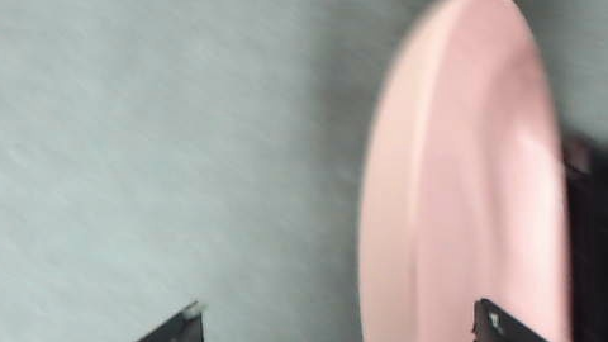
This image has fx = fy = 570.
Operator: Check whether the end effector's approach axis comes within 0.03 m of the pink plate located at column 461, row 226.
Robot: No
